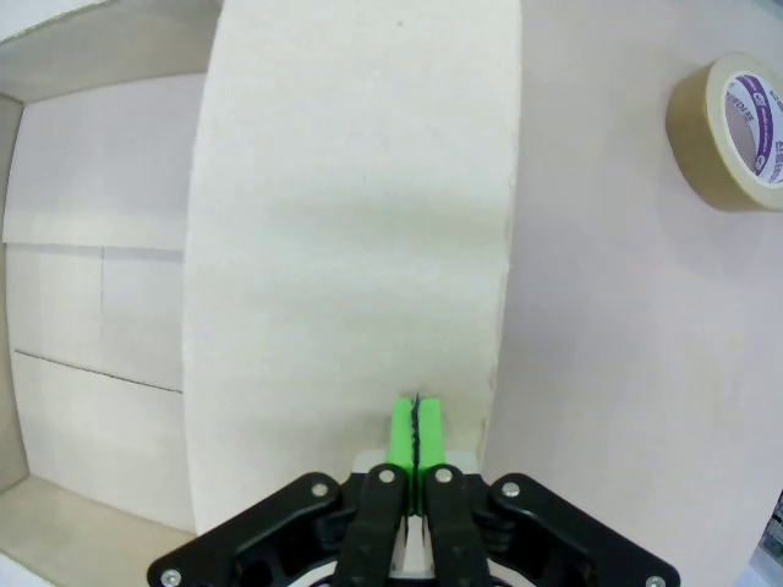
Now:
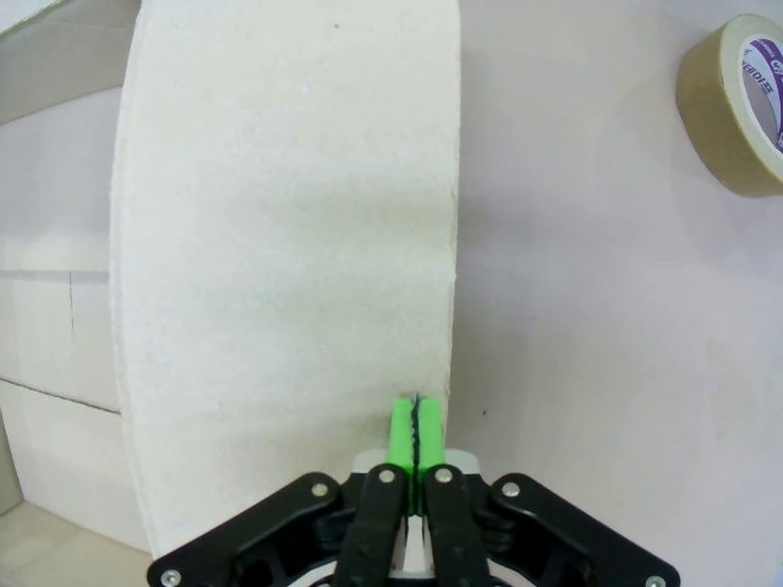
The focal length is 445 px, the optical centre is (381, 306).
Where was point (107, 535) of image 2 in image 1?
[119, 507]
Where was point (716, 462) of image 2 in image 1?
[693, 446]
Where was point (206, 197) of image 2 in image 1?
[289, 180]
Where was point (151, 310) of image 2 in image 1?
[230, 273]
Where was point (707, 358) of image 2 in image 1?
[685, 351]
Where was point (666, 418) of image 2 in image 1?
[648, 402]
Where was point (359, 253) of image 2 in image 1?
[416, 234]
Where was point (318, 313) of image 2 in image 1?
[381, 281]
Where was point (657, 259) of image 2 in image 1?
[643, 262]
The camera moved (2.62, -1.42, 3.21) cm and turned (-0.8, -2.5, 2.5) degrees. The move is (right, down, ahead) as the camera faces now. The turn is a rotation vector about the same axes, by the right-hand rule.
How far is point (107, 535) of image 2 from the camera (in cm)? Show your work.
Same point in image 1: (119, 507)
Lens distortion: too large to triangulate
Depth by eye ~ 28.4 cm
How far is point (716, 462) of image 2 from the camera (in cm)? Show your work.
Same point in image 1: (693, 446)
Lens distortion: too large to triangulate
Depth by eye ~ 23.3 cm
